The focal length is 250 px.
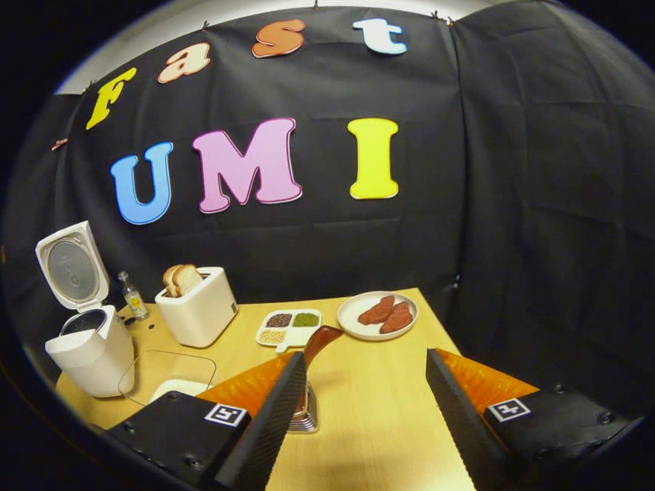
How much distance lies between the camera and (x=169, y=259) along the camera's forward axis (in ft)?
2.609

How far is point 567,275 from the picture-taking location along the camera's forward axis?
42.1 cm

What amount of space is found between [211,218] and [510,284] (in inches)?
40.81

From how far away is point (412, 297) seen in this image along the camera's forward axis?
0.638 meters

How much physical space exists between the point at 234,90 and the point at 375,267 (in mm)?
881

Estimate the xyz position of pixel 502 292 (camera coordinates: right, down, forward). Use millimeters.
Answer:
(593, 188, 670)

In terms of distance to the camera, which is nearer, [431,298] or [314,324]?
[314,324]

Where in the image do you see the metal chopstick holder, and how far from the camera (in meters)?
[305,416], 0.255 meters

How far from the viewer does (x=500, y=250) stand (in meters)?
0.675

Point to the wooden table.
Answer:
(369, 438)

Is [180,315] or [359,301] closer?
[180,315]

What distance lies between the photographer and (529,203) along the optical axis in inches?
21.17

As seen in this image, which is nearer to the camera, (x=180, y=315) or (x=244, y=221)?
(x=180, y=315)

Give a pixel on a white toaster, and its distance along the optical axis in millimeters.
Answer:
(198, 304), 516 millimeters

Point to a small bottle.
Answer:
(133, 294)

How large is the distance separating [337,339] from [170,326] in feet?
1.393

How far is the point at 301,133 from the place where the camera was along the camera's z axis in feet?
2.302

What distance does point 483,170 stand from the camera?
68.6cm

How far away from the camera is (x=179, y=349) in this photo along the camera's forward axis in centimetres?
50.4

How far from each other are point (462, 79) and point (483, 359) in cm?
129.1

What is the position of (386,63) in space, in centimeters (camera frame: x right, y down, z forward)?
(17.8, -74.7, 62.7)

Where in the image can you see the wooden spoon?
(318, 342)

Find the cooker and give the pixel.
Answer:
(87, 346)
